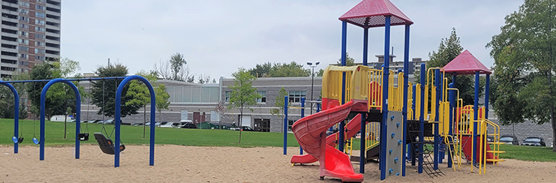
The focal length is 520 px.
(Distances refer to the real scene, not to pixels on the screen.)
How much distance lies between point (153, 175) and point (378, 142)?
22.2 ft

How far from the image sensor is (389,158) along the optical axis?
12.7m

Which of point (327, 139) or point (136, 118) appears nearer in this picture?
point (327, 139)

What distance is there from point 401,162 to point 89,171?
25.2 ft

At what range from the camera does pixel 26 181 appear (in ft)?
34.6

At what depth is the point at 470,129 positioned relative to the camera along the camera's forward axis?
57.2 feet

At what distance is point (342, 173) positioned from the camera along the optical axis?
11.6 meters

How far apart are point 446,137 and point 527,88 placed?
15515 millimetres

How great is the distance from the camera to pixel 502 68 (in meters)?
30.9

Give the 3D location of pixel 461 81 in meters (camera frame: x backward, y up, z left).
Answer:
(-35.64, 0.70, -12.63)

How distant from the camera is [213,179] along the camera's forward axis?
11653 mm

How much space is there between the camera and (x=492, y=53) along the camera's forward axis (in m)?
32.9

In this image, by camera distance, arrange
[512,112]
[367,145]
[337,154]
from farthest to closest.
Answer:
[512,112] > [367,145] > [337,154]

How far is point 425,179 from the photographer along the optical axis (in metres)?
13.0

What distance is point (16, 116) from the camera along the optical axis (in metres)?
17.1

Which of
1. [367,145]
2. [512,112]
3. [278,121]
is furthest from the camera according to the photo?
[278,121]

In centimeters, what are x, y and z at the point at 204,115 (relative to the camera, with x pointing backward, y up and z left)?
(-6618, -299, 924)

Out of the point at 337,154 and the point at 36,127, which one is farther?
the point at 36,127

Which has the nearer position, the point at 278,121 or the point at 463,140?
the point at 463,140

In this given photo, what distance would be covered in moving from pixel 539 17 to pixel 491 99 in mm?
15948

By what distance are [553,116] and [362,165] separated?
68.3 ft

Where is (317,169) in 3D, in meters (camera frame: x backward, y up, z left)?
(-14.52, -2.18, -1.09)

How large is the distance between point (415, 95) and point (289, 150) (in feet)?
32.5
